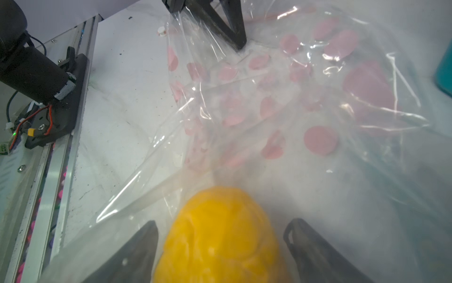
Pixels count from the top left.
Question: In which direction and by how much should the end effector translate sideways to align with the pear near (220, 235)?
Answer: 0.2 centimeters to the left

